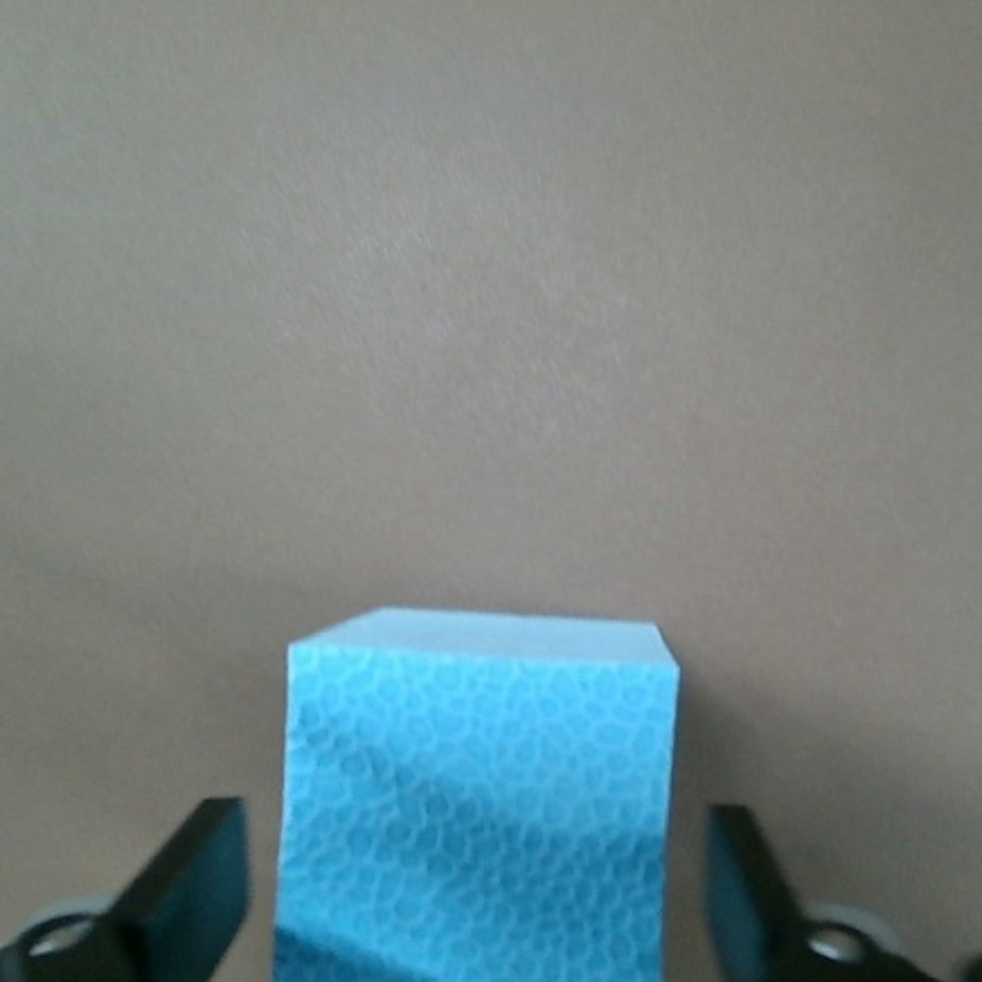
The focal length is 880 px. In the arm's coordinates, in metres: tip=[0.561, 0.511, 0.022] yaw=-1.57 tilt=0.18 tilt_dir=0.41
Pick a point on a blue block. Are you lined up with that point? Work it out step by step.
Blue block: pixel (474, 825)
Going straight down, the gripper lands at: (484, 829)
Gap right in the picture ≈ 0.002 m
Gap up in the picture ≈ 0.010 m
Picture right, in the arm's axes = (cos(yaw), sin(yaw)) = (cos(-1.57), sin(-1.57)) = (0.001, -1.000)
Picture up, in the arm's axes = (-sin(yaw), cos(yaw)) = (1.000, 0.001)
Move = gap right × picture right + gap up × picture up = 0.002 × (0.001, -1.000) + 0.010 × (1.000, 0.001) = (0.010, -0.002) m
New position = tip + move = (0.561, 0.511) + (0.010, -0.002) = (0.571, 0.509) m
Length of the move = √(0.010² + (-0.002)²) = 0.010 m
Lined up (within 0.02 m)? 0.010 < 0.02, so yes
